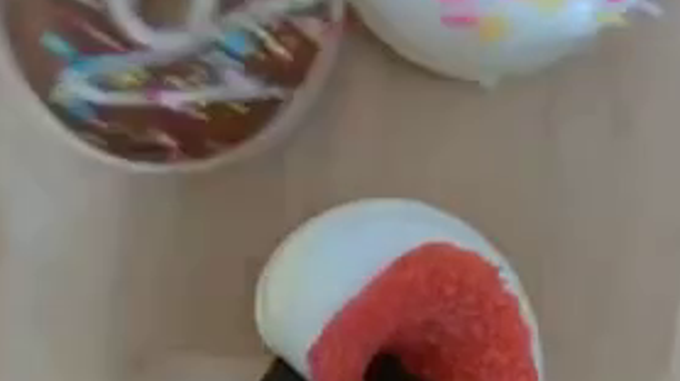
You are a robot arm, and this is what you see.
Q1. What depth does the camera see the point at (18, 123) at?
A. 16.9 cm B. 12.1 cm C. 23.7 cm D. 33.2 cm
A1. B

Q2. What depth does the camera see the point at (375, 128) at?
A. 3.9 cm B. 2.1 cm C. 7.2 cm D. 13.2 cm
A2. D

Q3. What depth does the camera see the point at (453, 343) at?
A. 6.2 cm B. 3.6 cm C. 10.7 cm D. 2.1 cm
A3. C

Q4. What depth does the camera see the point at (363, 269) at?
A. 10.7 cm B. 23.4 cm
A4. A

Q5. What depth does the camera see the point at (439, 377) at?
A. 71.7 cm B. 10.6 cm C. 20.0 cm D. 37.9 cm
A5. B

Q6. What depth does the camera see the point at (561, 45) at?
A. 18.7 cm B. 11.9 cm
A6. B

